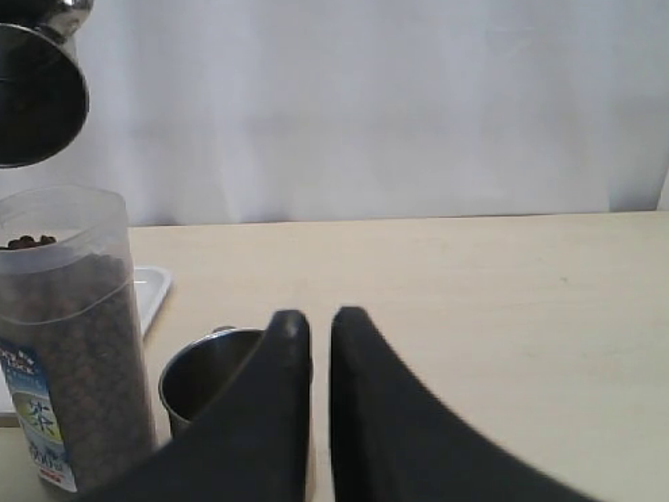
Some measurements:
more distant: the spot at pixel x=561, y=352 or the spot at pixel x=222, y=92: the spot at pixel x=222, y=92
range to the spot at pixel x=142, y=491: 6.3 cm
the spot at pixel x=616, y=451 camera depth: 42.1 cm
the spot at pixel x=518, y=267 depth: 62.6 cm
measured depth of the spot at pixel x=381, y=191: 71.7 cm
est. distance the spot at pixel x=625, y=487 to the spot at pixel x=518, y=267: 25.7 cm
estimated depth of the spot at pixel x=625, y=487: 39.7 cm
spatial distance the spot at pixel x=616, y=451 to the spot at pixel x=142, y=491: 41.5 cm
